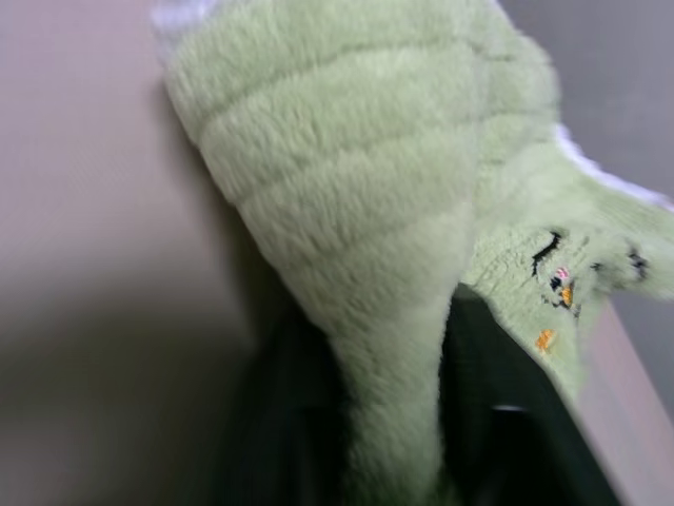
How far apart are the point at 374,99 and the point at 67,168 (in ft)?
0.20

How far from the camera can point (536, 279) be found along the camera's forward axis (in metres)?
0.12

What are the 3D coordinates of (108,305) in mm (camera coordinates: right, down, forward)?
(-43, 10, 77)

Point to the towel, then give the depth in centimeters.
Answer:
(358, 211), 5.8 centimeters

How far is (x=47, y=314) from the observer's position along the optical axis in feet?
0.23

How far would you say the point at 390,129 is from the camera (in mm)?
60

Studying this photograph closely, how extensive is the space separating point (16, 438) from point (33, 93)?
0.06 metres

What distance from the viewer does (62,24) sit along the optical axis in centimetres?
8.6

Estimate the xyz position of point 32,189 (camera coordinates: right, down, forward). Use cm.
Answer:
(-5.5, -1.2, 7.3)

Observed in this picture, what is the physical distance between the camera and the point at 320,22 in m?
0.06

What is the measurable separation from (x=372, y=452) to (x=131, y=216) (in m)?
0.06

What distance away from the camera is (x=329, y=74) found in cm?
6.0

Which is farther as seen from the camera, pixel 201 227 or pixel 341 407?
pixel 201 227

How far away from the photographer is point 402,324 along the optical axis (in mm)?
61

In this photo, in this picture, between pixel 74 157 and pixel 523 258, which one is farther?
pixel 523 258

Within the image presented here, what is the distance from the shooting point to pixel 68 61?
84 millimetres

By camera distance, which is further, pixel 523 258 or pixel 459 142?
pixel 523 258
